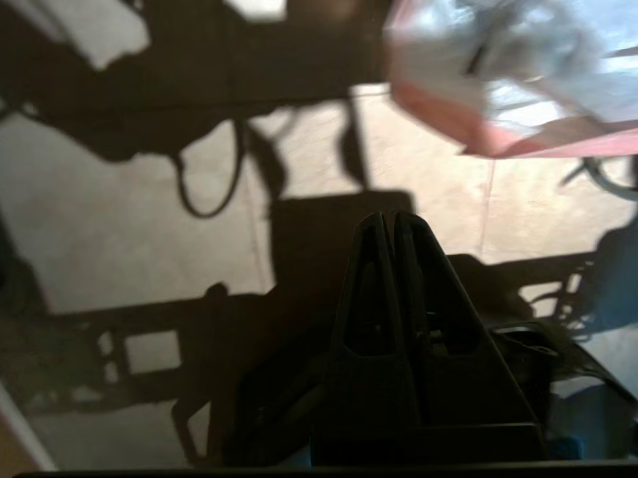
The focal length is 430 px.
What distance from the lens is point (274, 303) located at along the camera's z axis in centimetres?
59.2

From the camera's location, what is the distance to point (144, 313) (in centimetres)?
58.0

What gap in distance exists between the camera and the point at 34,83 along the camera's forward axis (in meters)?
0.437

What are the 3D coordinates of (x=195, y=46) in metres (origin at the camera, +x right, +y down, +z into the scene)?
(-0.120, -0.189, 0.433)

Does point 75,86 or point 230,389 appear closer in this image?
point 75,86

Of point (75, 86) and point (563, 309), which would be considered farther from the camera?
point (563, 309)

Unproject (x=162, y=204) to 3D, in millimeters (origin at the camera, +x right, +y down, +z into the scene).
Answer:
(-178, -40, 508)

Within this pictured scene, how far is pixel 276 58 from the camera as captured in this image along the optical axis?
0.444 meters

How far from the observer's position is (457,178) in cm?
53.1

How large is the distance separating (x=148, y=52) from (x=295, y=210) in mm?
222

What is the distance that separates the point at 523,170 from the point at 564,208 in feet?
0.313

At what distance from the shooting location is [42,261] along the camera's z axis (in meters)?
0.529

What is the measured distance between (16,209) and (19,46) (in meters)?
0.173

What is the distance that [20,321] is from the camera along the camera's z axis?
0.567m

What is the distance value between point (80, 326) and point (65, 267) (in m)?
0.092

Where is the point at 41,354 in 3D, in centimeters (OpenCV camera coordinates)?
(-36.6, 15.3, 59.6)

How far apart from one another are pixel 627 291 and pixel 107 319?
0.772 metres

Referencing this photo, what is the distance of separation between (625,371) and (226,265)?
73.4 centimetres

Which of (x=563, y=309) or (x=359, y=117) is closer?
(x=359, y=117)

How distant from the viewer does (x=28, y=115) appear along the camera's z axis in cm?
45.1

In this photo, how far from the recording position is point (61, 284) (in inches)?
21.53
